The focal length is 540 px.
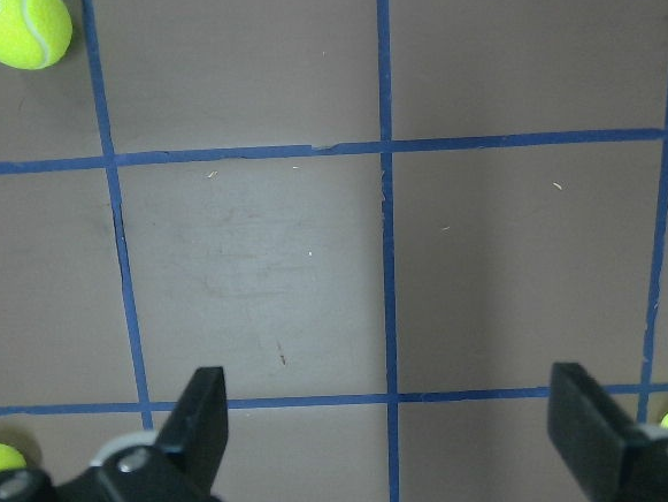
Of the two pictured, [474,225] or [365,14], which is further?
[474,225]

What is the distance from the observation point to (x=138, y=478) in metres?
0.095

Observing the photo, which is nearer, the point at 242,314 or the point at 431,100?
the point at 431,100

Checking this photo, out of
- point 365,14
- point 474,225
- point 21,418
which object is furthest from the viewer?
point 21,418

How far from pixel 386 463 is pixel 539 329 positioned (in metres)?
0.197

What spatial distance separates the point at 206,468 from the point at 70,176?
41.2 cm

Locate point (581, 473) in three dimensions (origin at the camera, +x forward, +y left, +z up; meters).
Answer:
(0.123, -0.057, -0.052)

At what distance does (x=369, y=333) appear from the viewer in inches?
19.49

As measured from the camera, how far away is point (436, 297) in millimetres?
484

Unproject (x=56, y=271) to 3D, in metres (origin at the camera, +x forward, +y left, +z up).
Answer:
(0.491, 0.249, -0.018)

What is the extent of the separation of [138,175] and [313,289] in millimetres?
181

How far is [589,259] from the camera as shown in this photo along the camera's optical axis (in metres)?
0.470

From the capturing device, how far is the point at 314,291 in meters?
0.487

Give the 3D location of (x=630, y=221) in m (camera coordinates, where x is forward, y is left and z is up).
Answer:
(0.460, -0.258, 0.026)

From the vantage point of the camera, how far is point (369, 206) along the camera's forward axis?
1.526ft

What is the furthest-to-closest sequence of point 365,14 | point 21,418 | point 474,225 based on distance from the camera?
point 21,418 > point 474,225 > point 365,14

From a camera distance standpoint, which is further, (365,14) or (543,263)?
(543,263)

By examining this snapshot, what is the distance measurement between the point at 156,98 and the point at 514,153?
0.994 ft

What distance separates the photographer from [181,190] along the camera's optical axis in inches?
18.42

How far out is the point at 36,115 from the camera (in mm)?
456

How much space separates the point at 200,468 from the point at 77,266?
0.420 meters

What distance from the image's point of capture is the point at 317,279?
19.04 inches

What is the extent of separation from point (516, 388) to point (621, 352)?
101mm
